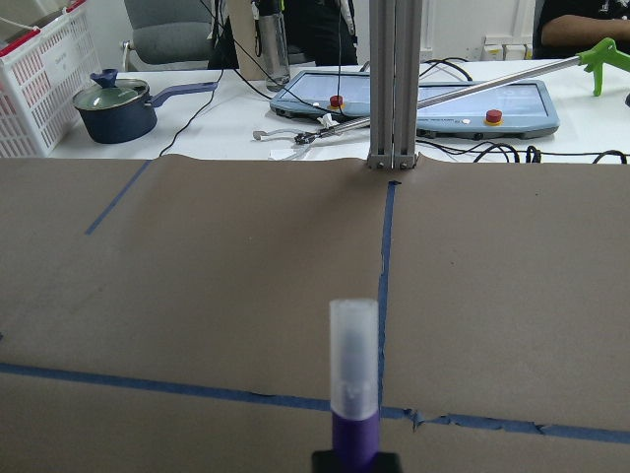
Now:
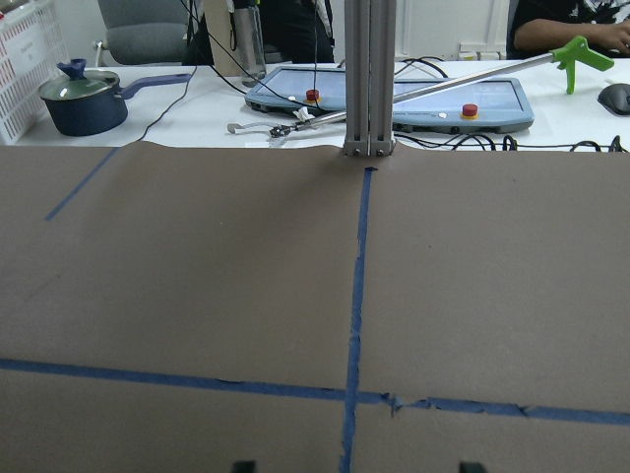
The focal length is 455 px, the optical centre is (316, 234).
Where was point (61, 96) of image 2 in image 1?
[94, 105]
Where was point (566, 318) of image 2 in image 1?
[584, 337]
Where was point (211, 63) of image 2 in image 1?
[236, 67]
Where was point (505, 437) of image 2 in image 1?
[521, 454]
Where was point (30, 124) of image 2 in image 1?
[64, 132]
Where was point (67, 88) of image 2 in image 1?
[99, 97]
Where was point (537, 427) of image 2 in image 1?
[553, 445]
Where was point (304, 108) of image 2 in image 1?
[328, 115]
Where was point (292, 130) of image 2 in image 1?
[317, 137]
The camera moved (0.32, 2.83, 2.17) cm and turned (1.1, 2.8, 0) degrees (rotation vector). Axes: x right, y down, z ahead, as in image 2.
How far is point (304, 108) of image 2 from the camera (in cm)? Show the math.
Same point in image 1: (328, 115)
Lens distortion: small
With the camera's turn undone = (328, 115) rotated by (-1.1, -2.8, 0) degrees = (306, 124)
Disparity in y = 124 - 108 = 16 px
Pixels from centre = 124 - 234 = -110 px
Depth = (focal length * move down - pixels from centre * move ahead) / disparity = (455 * 2.83 - (-110) * 2.17) / 16 = (1287.65 - (-238.7)) / 16 = 1526.35 / 16 = 95.4 cm
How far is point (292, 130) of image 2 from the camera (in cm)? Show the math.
Same point in image 1: (317, 137)
Lens distortion: small
With the camera's turn undone = (317, 137) rotated by (-1.1, -2.8, 0) degrees = (295, 146)
Disparity in y = 146 - 130 = 16 px
Pixels from centre = 146 - 234 = -88 px
Depth = (focal length * move down - pixels from centre * move ahead) / disparity = (455 * 2.83 - (-88) * 2.17) / 16 = (1287.65 - (-190.96)) / 16 = 1478.61 / 16 = 92.4 cm
